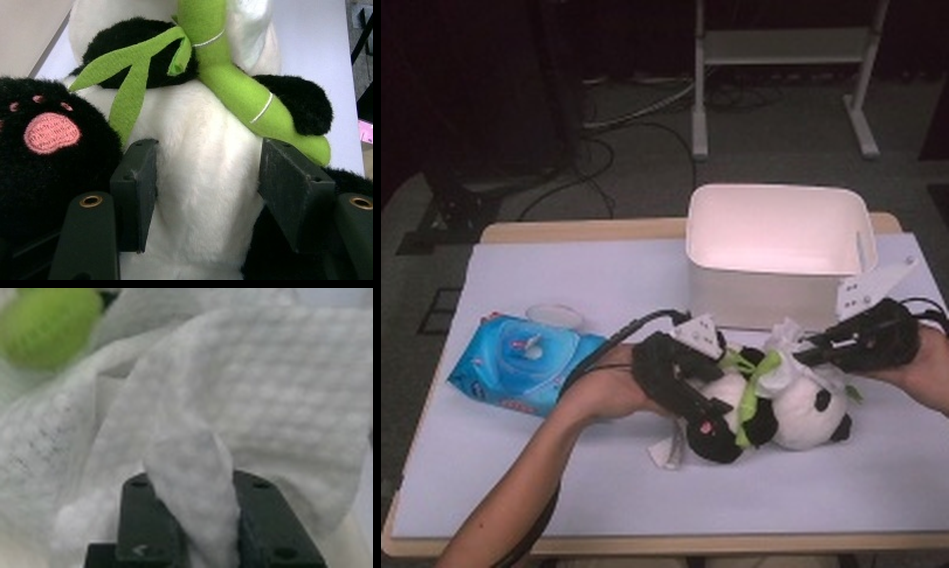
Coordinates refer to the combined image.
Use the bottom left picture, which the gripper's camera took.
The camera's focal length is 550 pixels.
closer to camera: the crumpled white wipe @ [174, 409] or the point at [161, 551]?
The point at [161, 551]
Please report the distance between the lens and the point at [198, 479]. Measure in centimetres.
9.0 centimetres
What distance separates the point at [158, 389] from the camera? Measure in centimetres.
10.3 centimetres
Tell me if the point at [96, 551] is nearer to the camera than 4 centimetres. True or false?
False
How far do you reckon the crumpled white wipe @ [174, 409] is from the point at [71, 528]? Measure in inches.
1.1 inches
